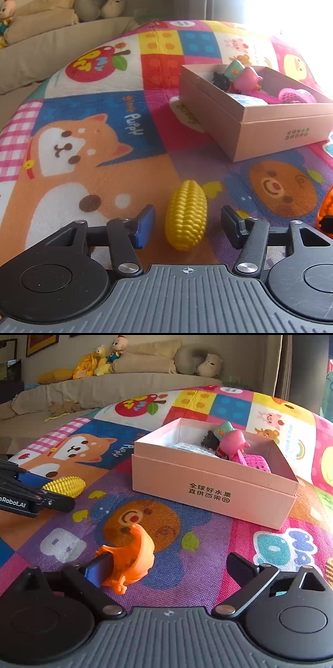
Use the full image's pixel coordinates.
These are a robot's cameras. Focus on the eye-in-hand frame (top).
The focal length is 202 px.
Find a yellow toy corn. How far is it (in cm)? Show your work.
Location: (186, 215)
Opposite edges: (166, 212), (206, 218)
Size in the image = sqrt((206 - 166)^2 + (218 - 212)^2) = 40 px
Physical size: about 2.7 cm
Distance = focal length * physical size / size in the image = 202 * 2.7 / 40 = 13.6 cm
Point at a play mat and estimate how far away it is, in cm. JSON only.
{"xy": [79, 134], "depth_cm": 26.1}
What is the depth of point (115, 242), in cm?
7.5
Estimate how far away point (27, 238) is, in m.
0.127
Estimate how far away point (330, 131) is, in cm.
26.8
